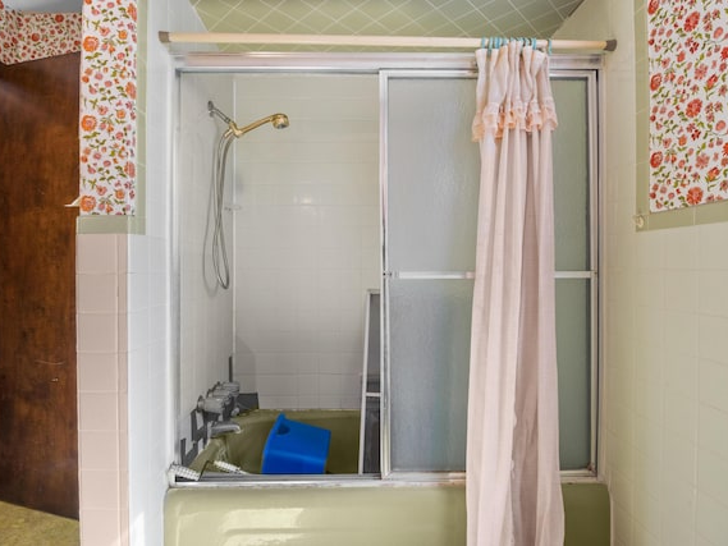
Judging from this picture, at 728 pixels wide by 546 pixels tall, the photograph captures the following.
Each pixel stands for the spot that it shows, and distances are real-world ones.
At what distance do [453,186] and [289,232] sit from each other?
3.96 ft

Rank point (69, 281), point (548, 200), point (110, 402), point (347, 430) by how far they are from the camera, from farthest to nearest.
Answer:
point (347, 430)
point (69, 281)
point (548, 200)
point (110, 402)

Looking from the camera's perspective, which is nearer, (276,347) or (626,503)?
(626,503)

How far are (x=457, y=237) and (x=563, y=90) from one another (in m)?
0.63

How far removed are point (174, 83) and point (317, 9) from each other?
26.2 inches

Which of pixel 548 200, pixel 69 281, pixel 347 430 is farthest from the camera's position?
pixel 347 430

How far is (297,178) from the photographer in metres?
2.39

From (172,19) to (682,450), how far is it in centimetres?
205

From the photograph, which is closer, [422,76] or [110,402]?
[110,402]

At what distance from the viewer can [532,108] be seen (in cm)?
132

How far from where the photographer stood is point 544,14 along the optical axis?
1.75 m

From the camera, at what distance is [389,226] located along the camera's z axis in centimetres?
144

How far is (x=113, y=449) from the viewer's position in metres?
1.12

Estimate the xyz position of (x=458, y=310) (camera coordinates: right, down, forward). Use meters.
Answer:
(0.32, 0.13, 1.46)

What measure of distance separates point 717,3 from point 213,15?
65.8 inches

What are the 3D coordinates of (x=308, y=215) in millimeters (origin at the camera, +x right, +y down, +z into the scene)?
(-317, -330, 2406)

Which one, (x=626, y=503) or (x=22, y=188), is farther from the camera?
(x=22, y=188)

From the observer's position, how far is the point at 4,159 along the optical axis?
70.2 inches

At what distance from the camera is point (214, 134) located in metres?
1.95

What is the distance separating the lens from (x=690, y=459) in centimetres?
111

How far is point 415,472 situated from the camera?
1462 mm

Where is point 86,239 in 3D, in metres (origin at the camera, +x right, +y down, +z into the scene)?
(-0.75, -0.09, 1.12)

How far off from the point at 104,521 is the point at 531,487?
4.20 feet
